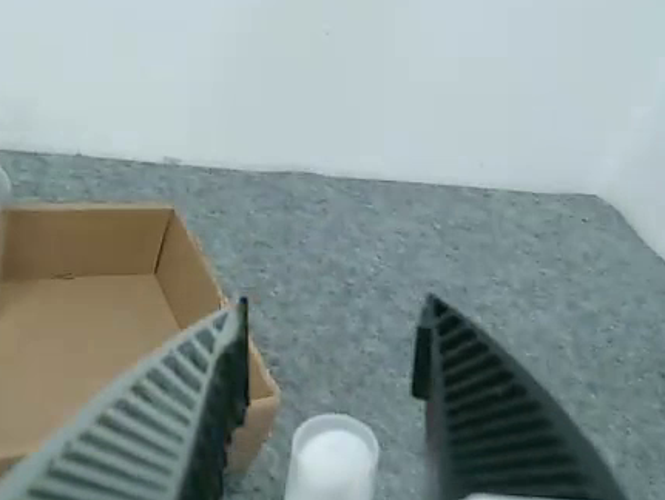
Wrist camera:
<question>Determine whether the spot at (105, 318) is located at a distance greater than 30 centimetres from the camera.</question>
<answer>yep</answer>
